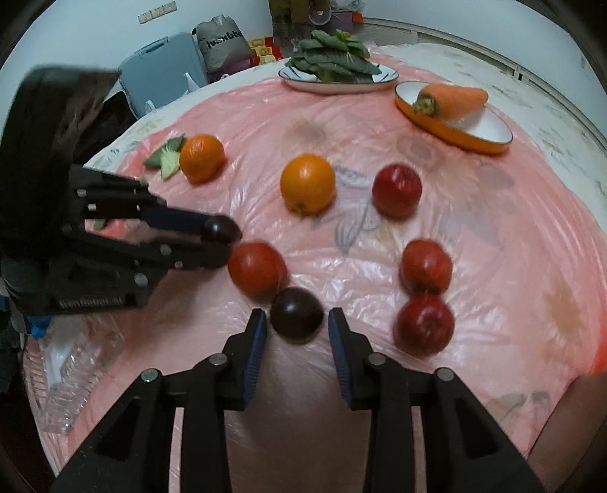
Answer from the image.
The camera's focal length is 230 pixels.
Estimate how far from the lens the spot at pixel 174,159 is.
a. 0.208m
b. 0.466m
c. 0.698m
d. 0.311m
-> a
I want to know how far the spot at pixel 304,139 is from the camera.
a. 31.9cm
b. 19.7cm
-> b
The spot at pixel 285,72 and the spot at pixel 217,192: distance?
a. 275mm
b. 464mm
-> a
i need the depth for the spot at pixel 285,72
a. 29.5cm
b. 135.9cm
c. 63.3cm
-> a
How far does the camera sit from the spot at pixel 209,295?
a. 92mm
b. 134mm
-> b
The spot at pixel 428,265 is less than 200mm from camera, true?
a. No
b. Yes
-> b
